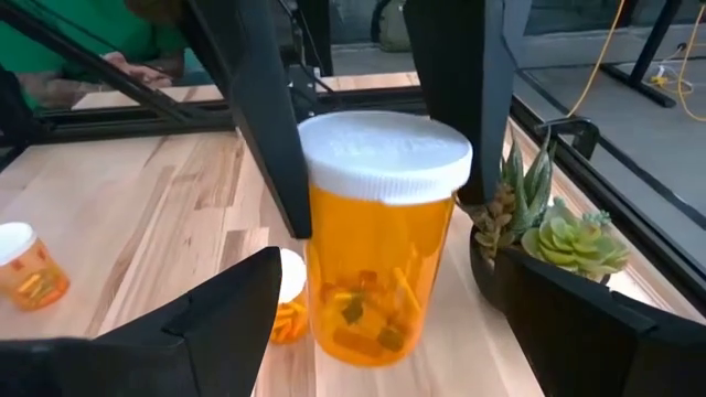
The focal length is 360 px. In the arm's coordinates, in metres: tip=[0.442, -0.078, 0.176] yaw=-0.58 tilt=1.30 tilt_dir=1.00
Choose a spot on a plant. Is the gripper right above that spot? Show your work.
Plant: pixel (552, 236)
Spot straight below the gripper: (394, 258)
Offset right in the picture ≈ 0.125 m
Offset up in the picture ≈ 0.115 m
Picture right, in the arm's axes = (cos(yaw), sin(yaw)) = (cos(-0.58), sin(-0.58)) = (0.836, -0.548)
Picture up, in the arm's axes = (-sin(yaw), cos(yaw)) = (0.548, 0.836)
Move = offset right * picture right + offset up * picture up = 0.125 * (0.836, -0.548) + 0.115 * (0.548, 0.836) = (0.168, 0.028) m
Goal = tip + move = (0.442, -0.078) + (0.168, 0.028) = (0.610, -0.050) m
Distance to move = sqrt(0.168^2 + 0.028^2) = 0.170 m
Lined up (within 0.02 m)? 0.170 >= 0.02, so no
